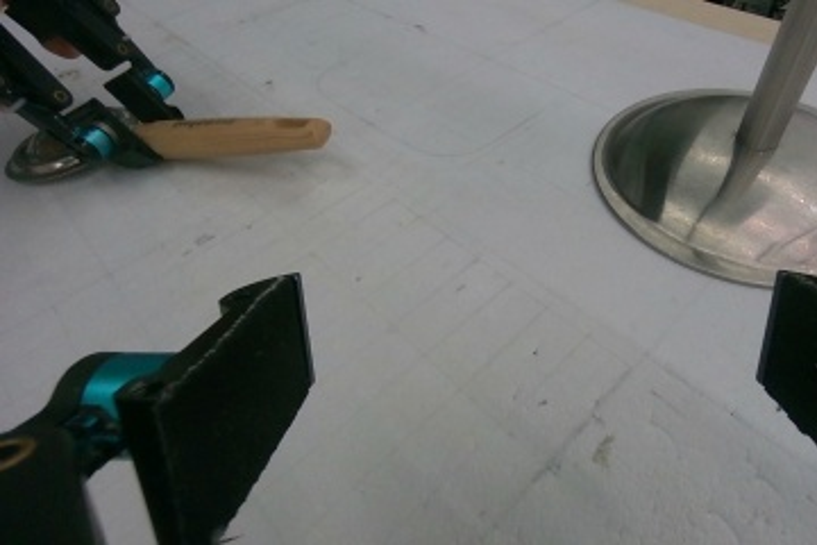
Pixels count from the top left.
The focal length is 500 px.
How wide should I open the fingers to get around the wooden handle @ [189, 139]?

~1.9cm

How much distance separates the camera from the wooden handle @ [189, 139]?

~26.0cm

